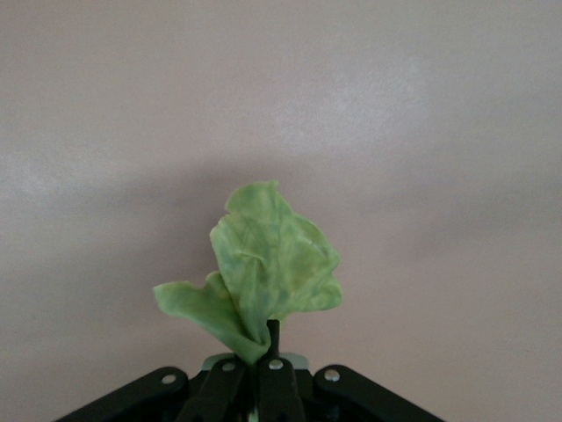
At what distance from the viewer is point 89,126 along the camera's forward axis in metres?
0.313

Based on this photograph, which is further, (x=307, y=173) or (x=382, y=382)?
(x=382, y=382)

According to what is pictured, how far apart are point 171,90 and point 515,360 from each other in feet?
1.447

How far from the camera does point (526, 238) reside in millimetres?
332

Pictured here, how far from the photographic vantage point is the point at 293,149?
1.038 ft

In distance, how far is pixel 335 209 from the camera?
0.327 meters

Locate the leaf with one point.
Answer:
(263,263)

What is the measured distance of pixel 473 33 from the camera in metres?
0.297

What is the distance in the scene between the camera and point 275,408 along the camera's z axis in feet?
0.289

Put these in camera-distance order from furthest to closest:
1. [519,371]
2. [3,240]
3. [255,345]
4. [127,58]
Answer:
[519,371] > [3,240] > [127,58] > [255,345]

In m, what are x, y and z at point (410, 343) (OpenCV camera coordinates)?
(0.133, 0.137, 0.353)

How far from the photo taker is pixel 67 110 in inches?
12.21

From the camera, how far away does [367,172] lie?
320mm

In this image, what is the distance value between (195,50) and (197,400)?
0.290 meters

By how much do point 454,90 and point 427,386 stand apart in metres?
0.303

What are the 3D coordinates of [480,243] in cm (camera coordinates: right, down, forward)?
(19.5, 3.1, 33.3)

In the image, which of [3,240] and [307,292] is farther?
[3,240]

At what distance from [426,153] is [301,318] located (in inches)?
7.97
